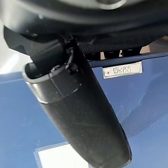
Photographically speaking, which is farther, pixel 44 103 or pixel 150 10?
pixel 44 103

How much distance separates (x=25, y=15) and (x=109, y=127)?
6.0cm

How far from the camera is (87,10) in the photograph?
1.64 inches

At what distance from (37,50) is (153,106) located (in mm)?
130

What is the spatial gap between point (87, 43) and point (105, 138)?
50 mm

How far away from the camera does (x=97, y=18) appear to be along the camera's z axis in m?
0.042

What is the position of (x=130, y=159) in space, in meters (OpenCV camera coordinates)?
(0.037, 0.059, 0.100)

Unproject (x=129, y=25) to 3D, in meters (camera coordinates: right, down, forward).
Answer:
(0.015, -0.019, 0.044)

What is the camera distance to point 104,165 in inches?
3.18

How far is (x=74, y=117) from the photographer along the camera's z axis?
0.206ft

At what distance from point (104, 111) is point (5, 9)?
5.4cm

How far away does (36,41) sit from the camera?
5.3cm

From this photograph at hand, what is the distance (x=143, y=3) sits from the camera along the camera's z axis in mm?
39

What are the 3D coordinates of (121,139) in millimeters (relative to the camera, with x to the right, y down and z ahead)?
(23, 34, 79)

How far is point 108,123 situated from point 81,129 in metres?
0.014

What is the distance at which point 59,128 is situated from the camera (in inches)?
2.76

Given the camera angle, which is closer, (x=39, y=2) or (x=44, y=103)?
(x=39, y=2)

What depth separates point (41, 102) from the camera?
0.206 feet

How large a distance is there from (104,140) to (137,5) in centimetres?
6.2

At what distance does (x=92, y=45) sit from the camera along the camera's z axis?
0.211 feet
